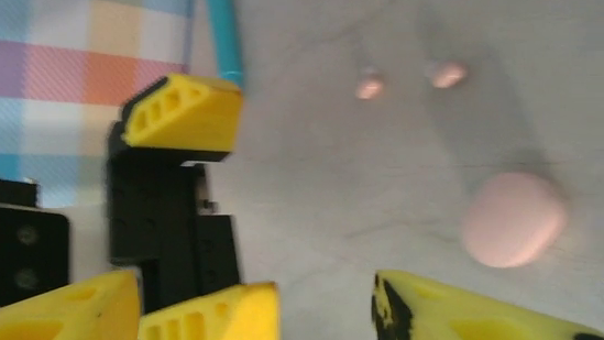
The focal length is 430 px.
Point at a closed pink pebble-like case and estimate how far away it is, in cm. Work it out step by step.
Location: (513, 217)
Endpoints: (477, 260), (546, 181)
Span in the image = √((546 − 477)² + (260 − 181)²) = 105 px
Actual span ≈ 6.4 cm
Depth = focal length × actual span ÷ span in the image = 430 × 6.4 ÷ 105 = 26.2 cm
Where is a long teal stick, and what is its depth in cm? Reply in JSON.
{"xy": [220, 13], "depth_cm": 58.6}
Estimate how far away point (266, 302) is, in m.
0.152
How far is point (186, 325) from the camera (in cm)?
15.7
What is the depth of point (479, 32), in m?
0.292
